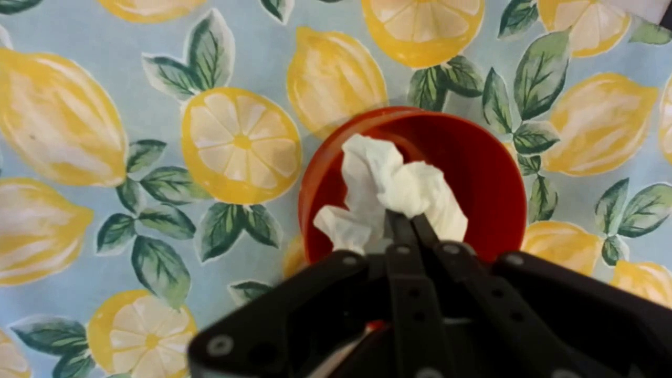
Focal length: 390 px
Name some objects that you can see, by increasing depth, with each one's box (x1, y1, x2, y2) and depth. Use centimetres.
1. red bowl: [298, 107, 527, 264], 23.3 cm
2. lemon print tablecloth: [0, 0, 672, 378], 24.6 cm

